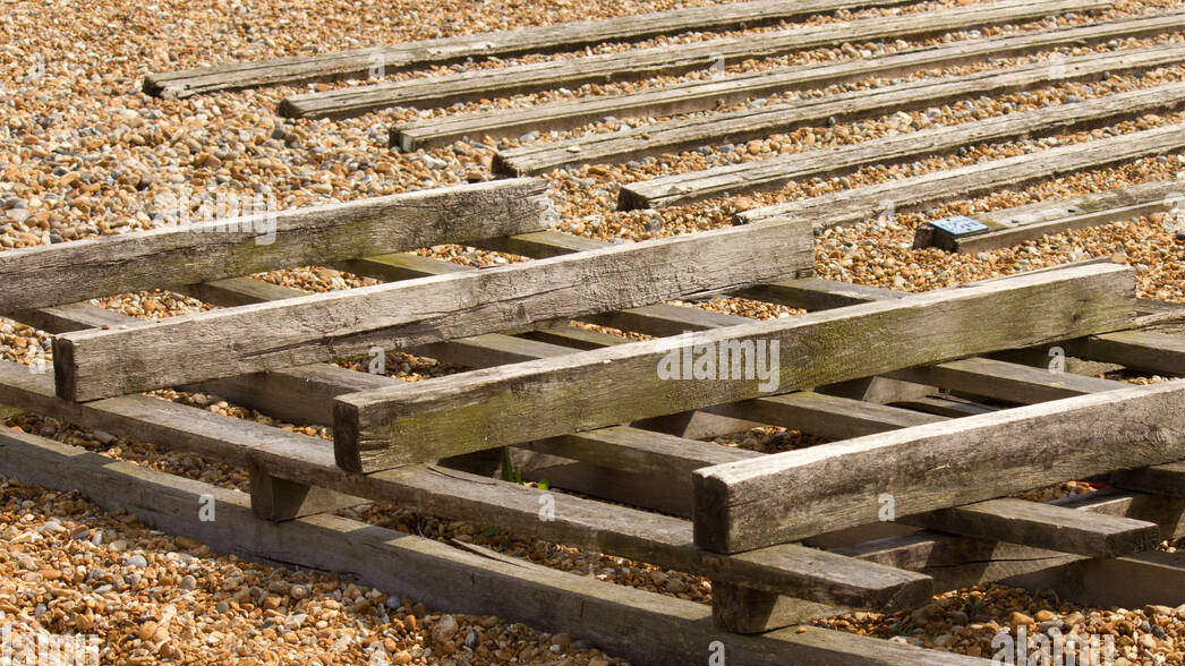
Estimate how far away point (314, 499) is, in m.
5.54
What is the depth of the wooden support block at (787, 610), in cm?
463.7
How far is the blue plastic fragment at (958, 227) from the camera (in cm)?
834.4
